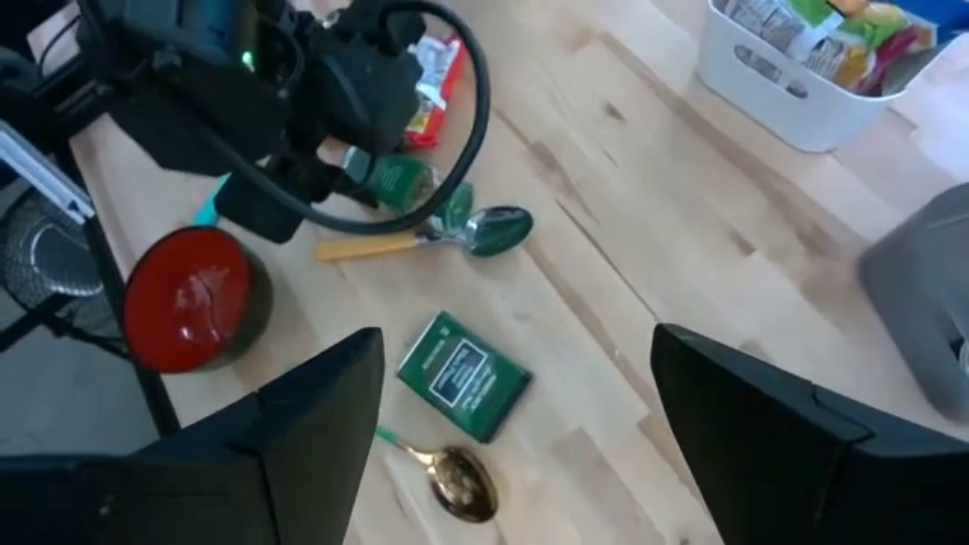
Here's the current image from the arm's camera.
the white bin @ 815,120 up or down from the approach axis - Up.
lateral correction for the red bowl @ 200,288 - Left.
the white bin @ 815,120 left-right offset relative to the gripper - 8.3 in right.
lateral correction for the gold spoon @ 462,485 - Left.
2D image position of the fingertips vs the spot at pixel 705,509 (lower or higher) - Higher.
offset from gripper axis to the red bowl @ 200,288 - 9.4 in left, 3.9 in down.
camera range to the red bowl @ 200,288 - 15.6 in.
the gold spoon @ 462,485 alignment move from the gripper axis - 0.9 in left, 7.7 in down.
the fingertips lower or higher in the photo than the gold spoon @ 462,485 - Higher.
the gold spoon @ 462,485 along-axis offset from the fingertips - 6.3 in.
